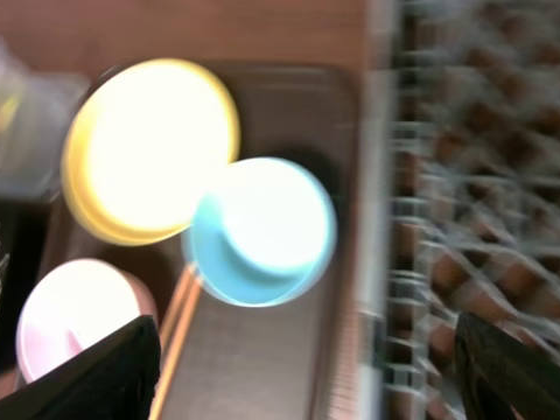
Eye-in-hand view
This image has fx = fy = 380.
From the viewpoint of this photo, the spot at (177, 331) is 35 cm away.
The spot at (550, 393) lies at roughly 6 cm from the camera.
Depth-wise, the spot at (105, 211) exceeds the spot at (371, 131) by 5 cm.
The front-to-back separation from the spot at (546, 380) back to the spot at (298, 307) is 26 cm.
